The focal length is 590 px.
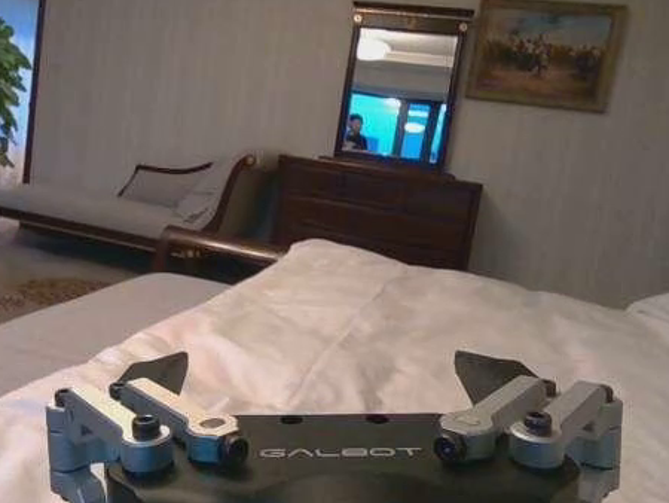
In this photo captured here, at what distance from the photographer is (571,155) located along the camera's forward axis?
3452 millimetres

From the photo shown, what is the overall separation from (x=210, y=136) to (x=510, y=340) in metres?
3.100

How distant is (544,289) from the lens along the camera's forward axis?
3570 millimetres

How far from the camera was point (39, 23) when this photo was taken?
3955 mm

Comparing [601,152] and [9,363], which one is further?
[601,152]

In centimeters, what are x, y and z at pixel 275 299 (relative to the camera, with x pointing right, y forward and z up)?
(-11.7, 114.9, -9.4)

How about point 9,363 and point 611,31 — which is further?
point 611,31

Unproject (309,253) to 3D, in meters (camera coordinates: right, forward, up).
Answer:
(-0.074, 1.694, -0.005)

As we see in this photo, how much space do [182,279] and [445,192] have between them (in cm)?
172.2

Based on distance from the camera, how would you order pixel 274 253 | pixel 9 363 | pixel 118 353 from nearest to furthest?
1. pixel 118 353
2. pixel 9 363
3. pixel 274 253

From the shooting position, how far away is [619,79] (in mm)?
3355

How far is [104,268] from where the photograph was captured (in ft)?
11.263

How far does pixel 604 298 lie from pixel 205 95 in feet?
9.022

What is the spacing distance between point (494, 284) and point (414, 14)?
2.364 metres

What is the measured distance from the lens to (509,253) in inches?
141.19

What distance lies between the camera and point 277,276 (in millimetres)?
1373

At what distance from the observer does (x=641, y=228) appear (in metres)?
3.432

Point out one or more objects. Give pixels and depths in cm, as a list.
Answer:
- painting [546,52]: 340.0 cm
- dresser [378,210]: 323.1 cm
- chaise bench [110,210]: 336.0 cm
